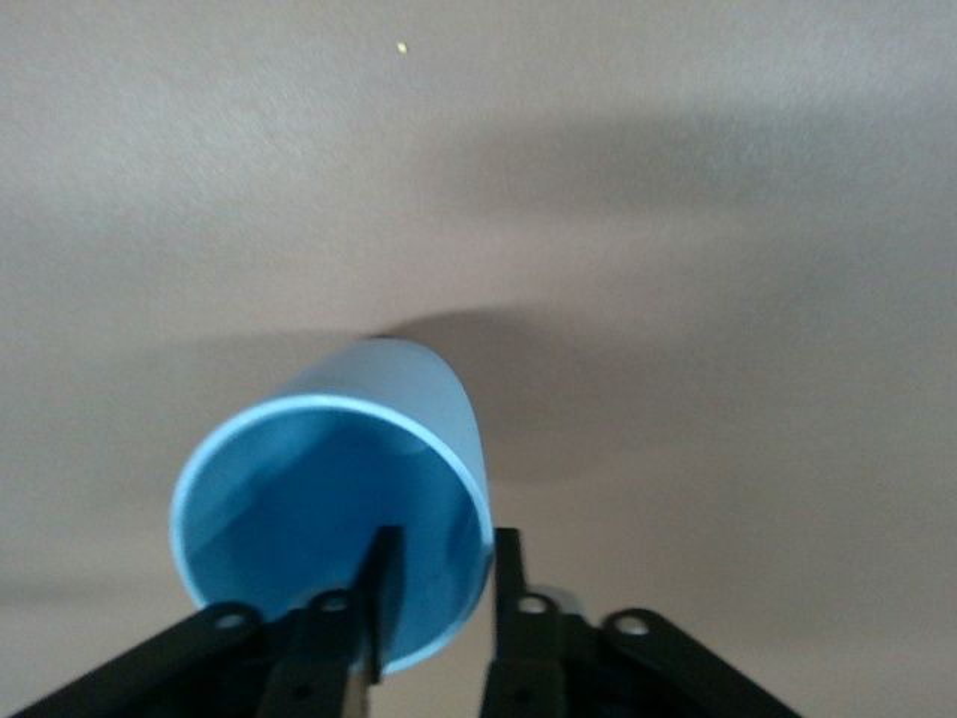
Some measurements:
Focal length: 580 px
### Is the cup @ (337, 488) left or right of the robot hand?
From what I can see, left.

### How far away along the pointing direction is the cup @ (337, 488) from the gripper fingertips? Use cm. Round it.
About 5 cm, forward only.

